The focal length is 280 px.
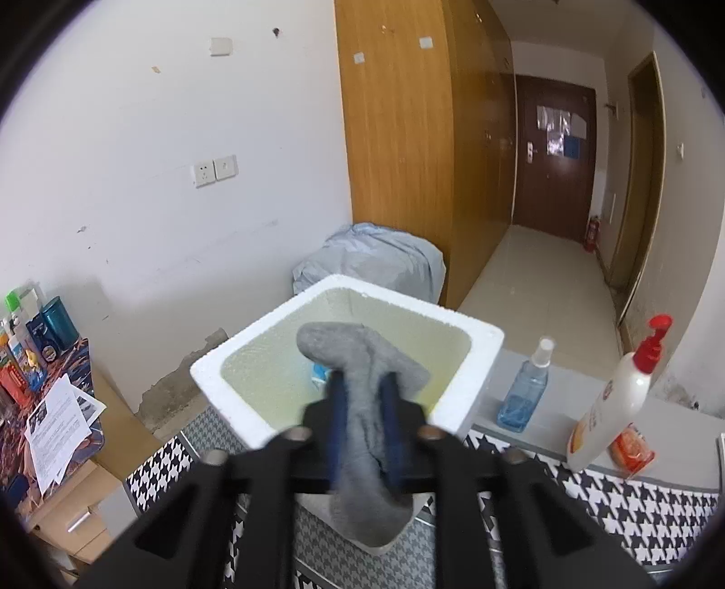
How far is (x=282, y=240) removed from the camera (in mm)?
1195

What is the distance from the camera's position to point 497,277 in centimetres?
207.1

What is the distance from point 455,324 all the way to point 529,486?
161 millimetres

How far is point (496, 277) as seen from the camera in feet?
6.84

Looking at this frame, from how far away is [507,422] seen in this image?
28.1 centimetres

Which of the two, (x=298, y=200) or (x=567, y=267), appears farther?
(x=567, y=267)

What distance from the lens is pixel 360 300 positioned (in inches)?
10.26

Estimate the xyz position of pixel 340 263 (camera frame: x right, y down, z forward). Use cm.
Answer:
(-9.8, -20.1, 122.8)

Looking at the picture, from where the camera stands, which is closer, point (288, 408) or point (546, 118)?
point (288, 408)

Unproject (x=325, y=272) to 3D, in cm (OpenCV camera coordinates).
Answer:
(-16.1, -15.5, 118.4)

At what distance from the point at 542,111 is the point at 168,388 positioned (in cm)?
413.8

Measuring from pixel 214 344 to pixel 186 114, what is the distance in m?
0.92

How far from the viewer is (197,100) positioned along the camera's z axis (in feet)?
2.07

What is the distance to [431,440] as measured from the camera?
0.07 m

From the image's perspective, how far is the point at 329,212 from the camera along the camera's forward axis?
138.1 centimetres

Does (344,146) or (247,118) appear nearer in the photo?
(247,118)

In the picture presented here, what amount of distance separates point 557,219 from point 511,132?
127.8cm

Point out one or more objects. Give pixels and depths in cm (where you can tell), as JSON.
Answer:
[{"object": "orange packet", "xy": [632, 448]}, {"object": "red pump", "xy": [648, 354]}, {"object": "grey sock", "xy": [335, 344], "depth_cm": 13.6}, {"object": "blue spray bottle", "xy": [525, 389], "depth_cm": 24.8}]
